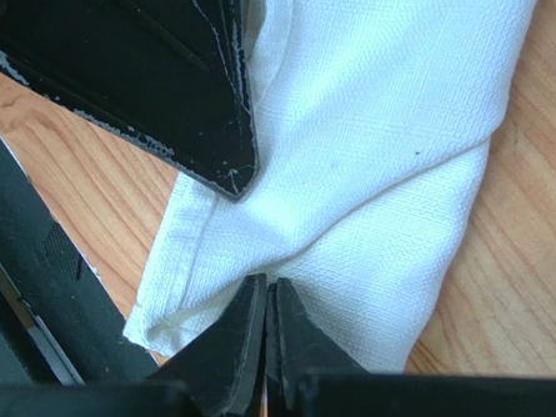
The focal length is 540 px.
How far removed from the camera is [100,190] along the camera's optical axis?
6.81 inches

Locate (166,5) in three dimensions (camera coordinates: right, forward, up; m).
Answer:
(-0.024, 0.116, 0.043)

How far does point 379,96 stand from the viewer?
0.138 metres

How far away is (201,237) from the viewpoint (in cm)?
14.8

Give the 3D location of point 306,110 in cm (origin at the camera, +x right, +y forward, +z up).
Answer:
(0.8, 14.4, 2.6)

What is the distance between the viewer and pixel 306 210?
14.1cm

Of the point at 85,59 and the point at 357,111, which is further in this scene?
the point at 357,111

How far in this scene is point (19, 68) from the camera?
0.096 m

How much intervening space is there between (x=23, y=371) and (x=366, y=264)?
0.401ft

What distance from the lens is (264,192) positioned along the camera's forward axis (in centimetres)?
14.7

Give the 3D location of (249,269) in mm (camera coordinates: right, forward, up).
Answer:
(-8, 145, -16)

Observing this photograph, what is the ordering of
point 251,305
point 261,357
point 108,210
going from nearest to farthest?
point 261,357, point 251,305, point 108,210

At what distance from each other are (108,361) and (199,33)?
123mm

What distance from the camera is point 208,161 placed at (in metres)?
0.137

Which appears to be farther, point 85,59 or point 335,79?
point 335,79

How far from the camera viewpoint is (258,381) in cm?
8.4

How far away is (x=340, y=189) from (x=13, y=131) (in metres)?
0.116

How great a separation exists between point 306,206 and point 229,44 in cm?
4.5

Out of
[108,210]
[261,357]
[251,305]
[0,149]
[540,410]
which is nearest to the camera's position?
[540,410]

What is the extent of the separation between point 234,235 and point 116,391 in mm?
113

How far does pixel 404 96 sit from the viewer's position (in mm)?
136

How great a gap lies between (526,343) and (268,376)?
8.7 centimetres

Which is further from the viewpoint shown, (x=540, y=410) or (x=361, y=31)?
(x=361, y=31)
